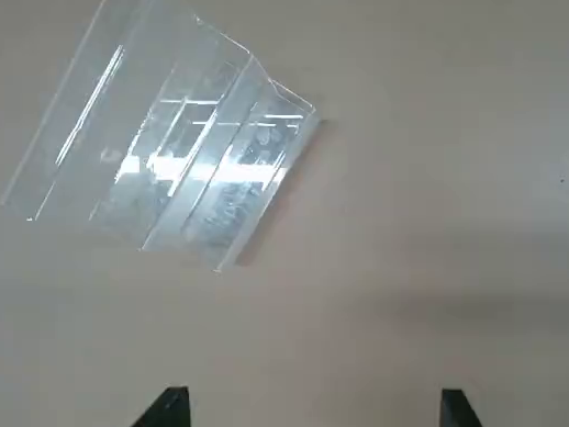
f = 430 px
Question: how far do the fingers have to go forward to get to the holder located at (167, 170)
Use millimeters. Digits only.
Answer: 324

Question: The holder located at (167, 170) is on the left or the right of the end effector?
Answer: left

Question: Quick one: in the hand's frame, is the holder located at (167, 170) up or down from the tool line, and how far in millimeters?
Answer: up 106

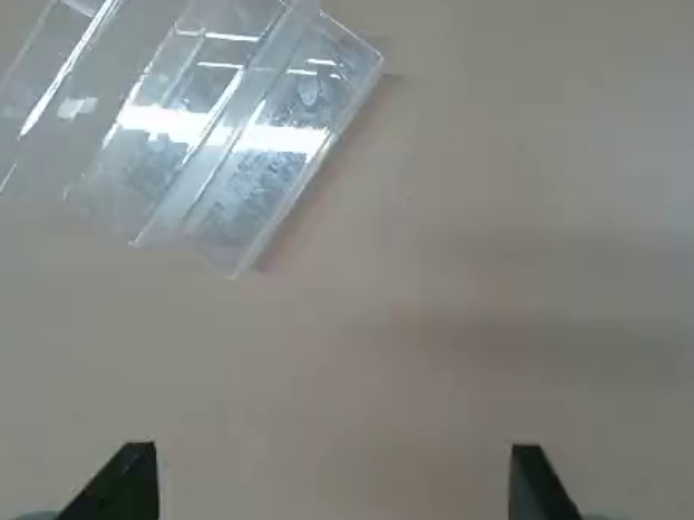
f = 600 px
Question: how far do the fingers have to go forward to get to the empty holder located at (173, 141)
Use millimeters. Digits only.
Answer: 320

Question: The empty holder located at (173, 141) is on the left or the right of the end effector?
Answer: left

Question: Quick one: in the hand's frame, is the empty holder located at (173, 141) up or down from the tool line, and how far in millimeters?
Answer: up 102

